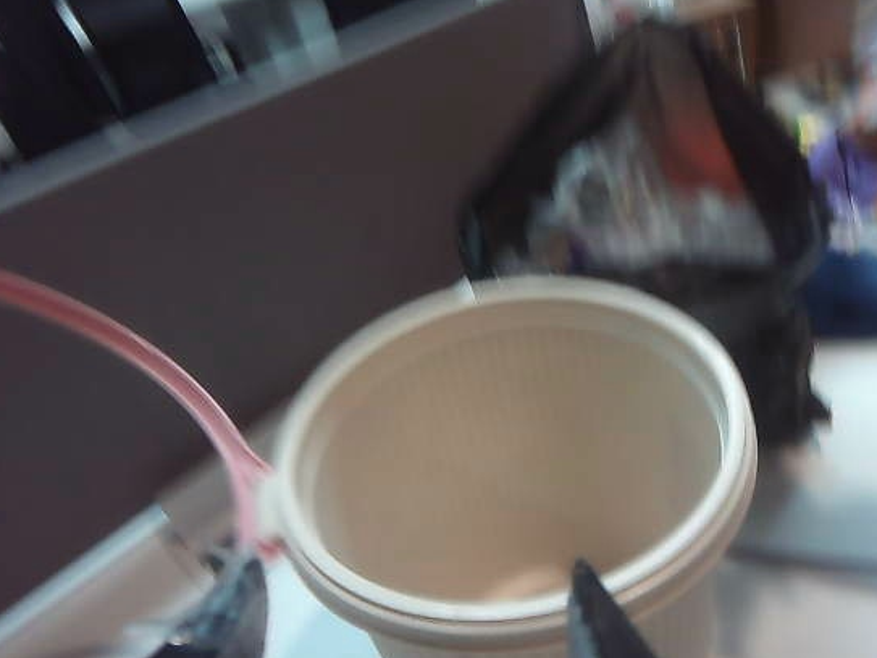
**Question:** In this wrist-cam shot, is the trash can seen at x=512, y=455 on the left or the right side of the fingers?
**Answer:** right

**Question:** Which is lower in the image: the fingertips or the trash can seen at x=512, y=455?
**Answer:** the fingertips

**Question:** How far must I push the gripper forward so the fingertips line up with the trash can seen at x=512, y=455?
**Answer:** around 34.5 cm

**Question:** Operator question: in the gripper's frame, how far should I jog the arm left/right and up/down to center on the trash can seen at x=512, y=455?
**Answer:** 2.6 cm to the right; 28.2 cm down

